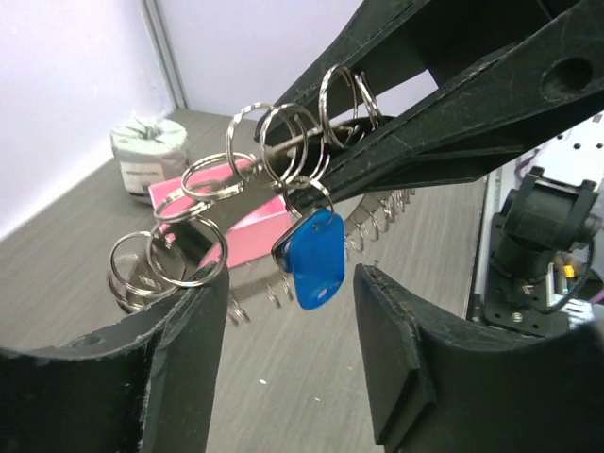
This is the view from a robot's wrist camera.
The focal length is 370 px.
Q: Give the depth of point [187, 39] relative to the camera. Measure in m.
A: 0.807 meters.
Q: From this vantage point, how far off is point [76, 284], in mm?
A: 516 millimeters.
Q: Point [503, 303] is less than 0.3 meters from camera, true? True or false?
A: False.
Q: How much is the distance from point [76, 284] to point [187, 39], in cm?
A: 57.7 centimeters.
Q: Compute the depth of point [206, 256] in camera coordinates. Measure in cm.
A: 11.0 centimeters.
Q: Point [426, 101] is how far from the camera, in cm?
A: 9.8 centimeters.
